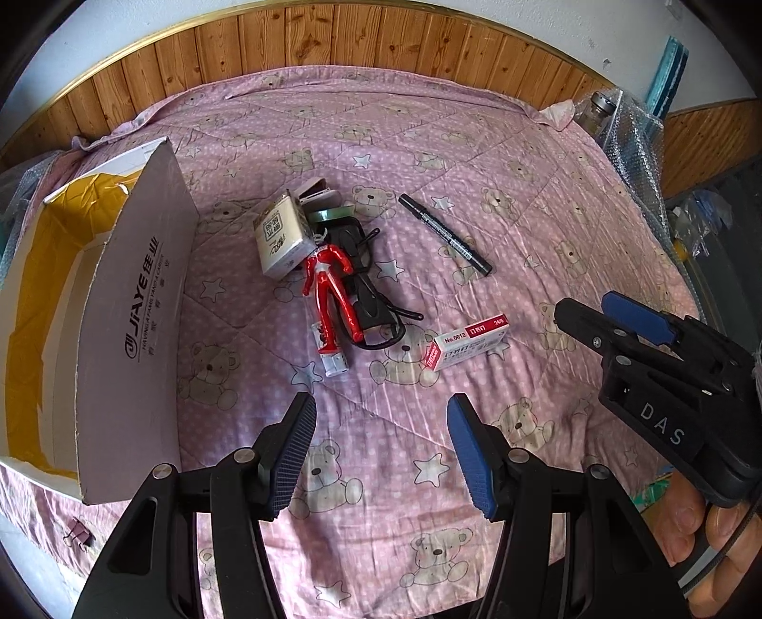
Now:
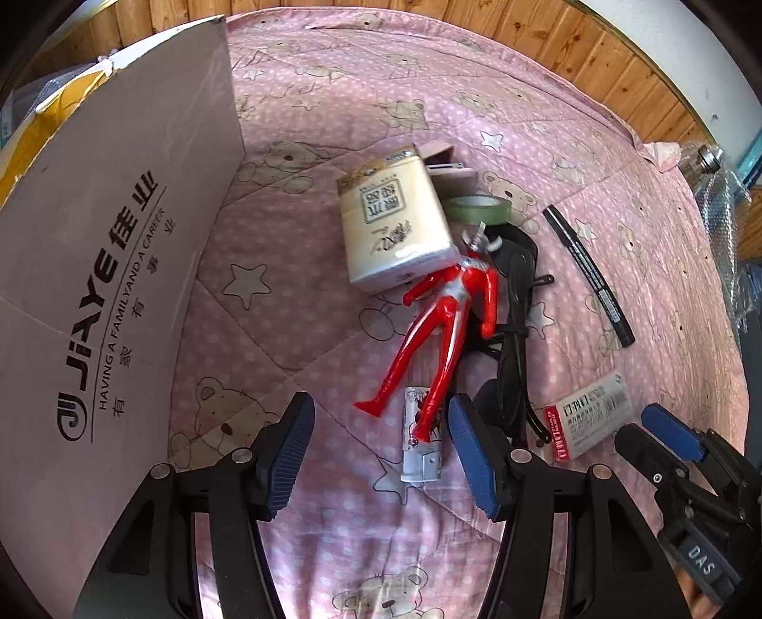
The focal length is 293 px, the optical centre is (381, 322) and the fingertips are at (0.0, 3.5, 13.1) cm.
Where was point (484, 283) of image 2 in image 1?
[335, 257]
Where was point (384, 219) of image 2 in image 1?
[274, 236]
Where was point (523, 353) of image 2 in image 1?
[371, 283]
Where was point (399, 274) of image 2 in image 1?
[285, 263]
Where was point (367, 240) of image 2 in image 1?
[268, 250]
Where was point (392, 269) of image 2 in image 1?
[280, 261]
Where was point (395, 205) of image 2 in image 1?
[278, 227]
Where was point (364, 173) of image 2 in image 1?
[264, 213]
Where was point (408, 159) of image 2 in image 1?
[283, 199]
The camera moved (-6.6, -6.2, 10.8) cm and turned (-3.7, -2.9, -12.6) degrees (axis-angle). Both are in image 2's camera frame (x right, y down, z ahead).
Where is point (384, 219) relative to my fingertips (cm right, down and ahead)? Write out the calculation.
In image 1: (274, 236)
Lens distortion: too large to triangulate
Estimated depth ≈ 14.0 cm
Right of the camera ≈ 0.2 cm
Down from the camera ≈ -5.1 cm
From the fingertips = (right, down, depth) − fingertips = (0.2, -5.1, 14.0) − (0.0, 3.5, 13.1) = (0.2, -8.6, 0.9) cm
Would closing now pinch that exact spot? no
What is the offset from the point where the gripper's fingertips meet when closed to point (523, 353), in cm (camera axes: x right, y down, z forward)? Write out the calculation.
In image 1: (371, 283)
Lens distortion: too large to triangulate
Estimated depth ≈ 13.8 cm
Right of the camera ≈ 7.3 cm
Down from the camera ≈ 1.6 cm
From the fingertips = (right, down, depth) − fingertips = (7.3, 1.6, 13.8) − (0.0, 3.5, 13.1) = (7.3, -1.9, 0.7) cm
Would closing now pinch that exact spot? no
